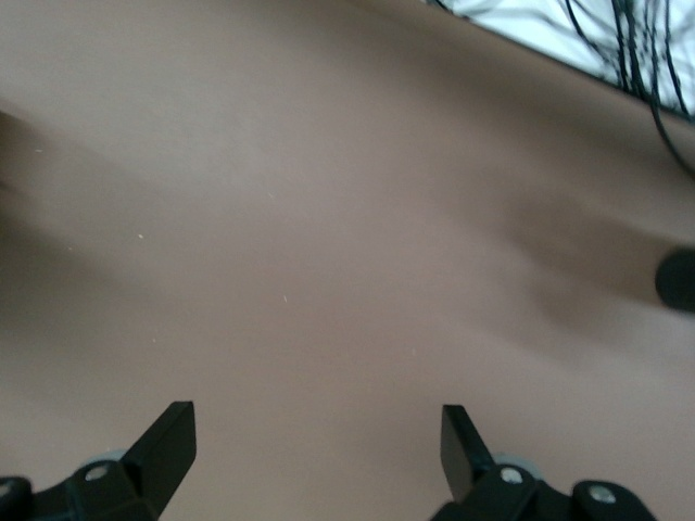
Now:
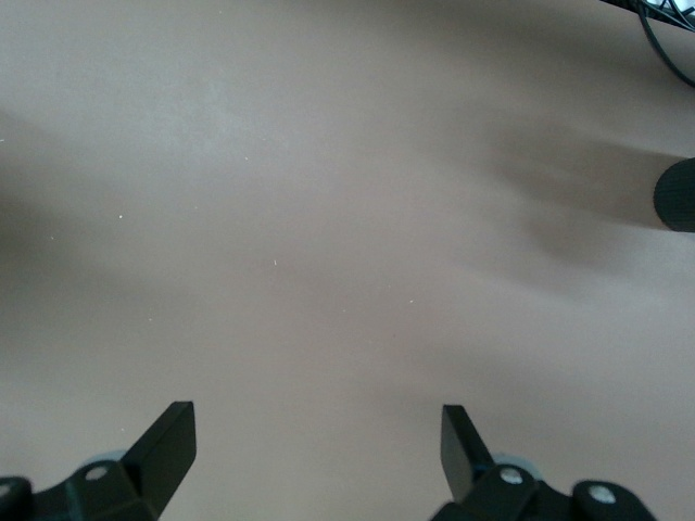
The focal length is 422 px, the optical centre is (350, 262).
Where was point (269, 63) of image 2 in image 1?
[304, 110]
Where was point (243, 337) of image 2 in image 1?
[243, 368]
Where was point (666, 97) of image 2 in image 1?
[671, 185]
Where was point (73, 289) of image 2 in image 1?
[82, 300]
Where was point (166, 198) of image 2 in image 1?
[188, 223]
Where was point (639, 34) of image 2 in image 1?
[649, 126]
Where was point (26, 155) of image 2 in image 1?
[60, 167]
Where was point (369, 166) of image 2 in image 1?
[387, 216]
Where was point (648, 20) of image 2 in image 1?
[658, 115]
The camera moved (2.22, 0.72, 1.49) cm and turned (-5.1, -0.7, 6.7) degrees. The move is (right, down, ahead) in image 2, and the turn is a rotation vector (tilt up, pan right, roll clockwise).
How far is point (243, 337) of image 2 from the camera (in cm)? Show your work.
In image 1: (243, 368)
Lens distortion: small
Without the rotation = (243, 368) rotated by (5.1, 0.7, -6.7) degrees = (261, 340)
Disparity in x = 261 - 243 = 18 px
Pixels from centre = 261 - 350 = -89 px
Depth = (focal length * move right - pixels from centre * move ahead) / disparity = (422 * 2.22 - (-89) * 1.49) / 18 = (936.84 - (-132.61)) / 18 = 1069.45 / 18 = 59.4 cm
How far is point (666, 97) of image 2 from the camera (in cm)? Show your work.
In image 1: (671, 185)
Lens distortion: small
Without the rotation = (671, 185) rotated by (5.1, 0.7, -6.7) degrees = (673, 106)
Disparity in y = 106 - 97 = 9 px, too small to triangulate
Depth by eye ≈ 53.3 cm
